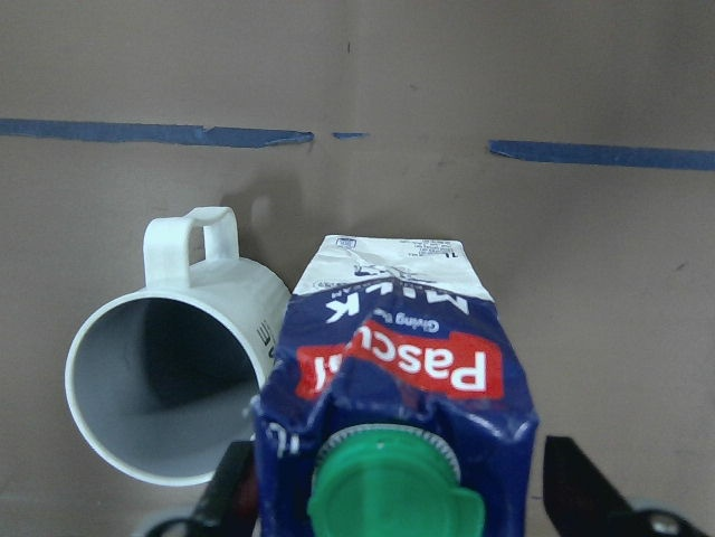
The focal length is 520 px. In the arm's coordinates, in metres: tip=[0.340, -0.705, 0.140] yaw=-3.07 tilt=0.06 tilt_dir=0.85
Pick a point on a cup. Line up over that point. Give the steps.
Cup: pixel (170, 363)
Where the gripper would land: (391, 332)
Error right in the picture: about -0.118 m
Error up in the picture: about -0.008 m
Picture right, in the arm's axes = (cos(yaw), sin(yaw)) = (cos(-3.07), sin(-3.07)) = (-0.997, -0.072)
Picture up, in the arm's axes = (-sin(yaw), cos(yaw)) = (0.072, -0.997)
Move = error right * picture right + error up * picture up = -0.118 * (-0.997, -0.072) + (-0.008) * (0.072, -0.997) = (0.117, 0.016) m
Goal = tip + move = (0.340, -0.705) + (0.117, 0.016) = (0.457, -0.689) m
Distance to move = sqrt(0.117^2 + 0.016^2) = 0.118 m
Lined up before the move (within 0.02 m)? 0.118 >= 0.02, so no
